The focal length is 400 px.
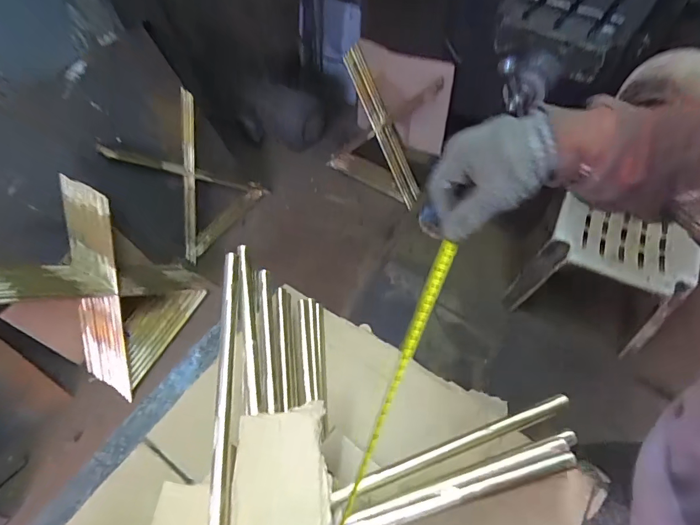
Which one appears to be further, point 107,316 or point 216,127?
point 216,127

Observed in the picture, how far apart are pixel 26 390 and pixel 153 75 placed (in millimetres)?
1056

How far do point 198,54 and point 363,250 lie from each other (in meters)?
0.967

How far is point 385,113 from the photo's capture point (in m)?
1.547

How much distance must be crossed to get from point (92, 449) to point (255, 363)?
1.137 meters

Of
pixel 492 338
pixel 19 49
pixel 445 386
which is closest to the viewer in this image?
pixel 445 386

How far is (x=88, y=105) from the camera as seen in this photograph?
123.0 cm

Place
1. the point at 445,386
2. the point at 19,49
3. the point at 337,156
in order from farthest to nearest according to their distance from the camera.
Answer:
the point at 337,156 > the point at 19,49 > the point at 445,386

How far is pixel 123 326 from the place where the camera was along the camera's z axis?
1.238m

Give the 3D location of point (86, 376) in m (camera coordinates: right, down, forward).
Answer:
(-0.826, 0.358, 1.256)

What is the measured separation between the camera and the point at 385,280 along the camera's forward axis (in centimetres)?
147.9

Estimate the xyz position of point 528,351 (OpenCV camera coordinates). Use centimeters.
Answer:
(61.0, 30.4, 137.1)

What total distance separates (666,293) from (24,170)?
1787 millimetres

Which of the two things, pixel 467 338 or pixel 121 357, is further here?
pixel 467 338

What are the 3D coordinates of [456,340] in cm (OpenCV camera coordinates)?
(37.4, 27.5, 140.9)

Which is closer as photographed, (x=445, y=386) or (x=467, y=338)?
(x=445, y=386)

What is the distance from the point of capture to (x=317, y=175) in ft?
5.342

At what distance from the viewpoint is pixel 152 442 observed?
541 millimetres

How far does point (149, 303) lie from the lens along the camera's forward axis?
1.294 m

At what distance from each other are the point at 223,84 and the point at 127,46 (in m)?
0.403

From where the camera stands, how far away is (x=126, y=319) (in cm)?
124.1

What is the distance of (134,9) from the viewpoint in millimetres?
1250

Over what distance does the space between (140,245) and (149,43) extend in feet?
2.184
